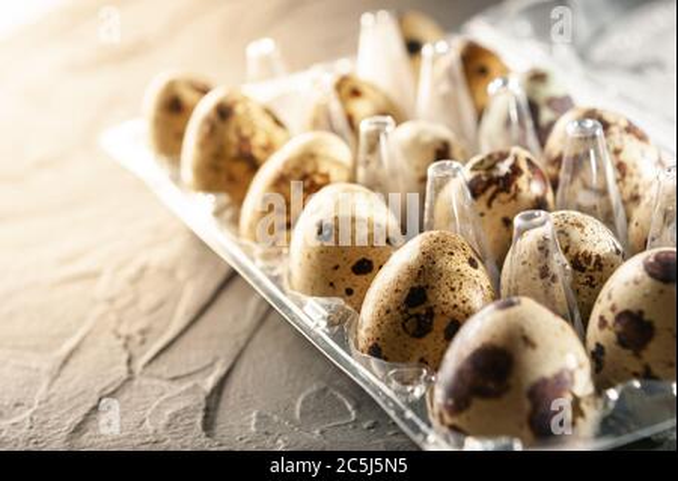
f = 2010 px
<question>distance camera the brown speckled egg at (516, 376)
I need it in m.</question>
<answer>0.325 m.</answer>
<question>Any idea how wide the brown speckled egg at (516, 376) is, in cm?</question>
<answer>2.5 cm.</answer>
